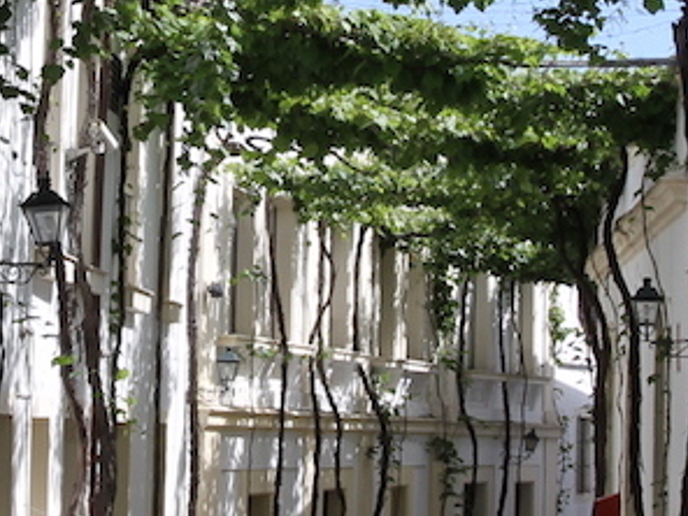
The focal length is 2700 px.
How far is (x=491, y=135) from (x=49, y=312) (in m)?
5.99

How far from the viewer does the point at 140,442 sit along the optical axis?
26.1m

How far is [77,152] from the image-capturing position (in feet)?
73.0

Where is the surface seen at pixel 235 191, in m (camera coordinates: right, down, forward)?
(-1.33, -0.82, 33.21)

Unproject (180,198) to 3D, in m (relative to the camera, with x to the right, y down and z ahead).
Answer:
(-1.80, -0.65, 29.57)

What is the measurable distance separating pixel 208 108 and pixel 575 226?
35.4ft

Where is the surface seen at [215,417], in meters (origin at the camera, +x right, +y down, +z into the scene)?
(-1.50, 1.84, 31.32)

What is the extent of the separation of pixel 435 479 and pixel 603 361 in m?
8.10

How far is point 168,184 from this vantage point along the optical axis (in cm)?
2683

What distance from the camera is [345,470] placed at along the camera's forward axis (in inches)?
1509

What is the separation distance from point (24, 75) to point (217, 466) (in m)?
14.3

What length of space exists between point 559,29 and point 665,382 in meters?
7.02

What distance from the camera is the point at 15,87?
58.3ft

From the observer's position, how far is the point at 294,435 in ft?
118

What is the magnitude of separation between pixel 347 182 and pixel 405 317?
1106cm

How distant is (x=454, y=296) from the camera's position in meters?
44.1

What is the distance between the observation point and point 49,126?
20869 millimetres

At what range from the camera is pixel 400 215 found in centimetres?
3822
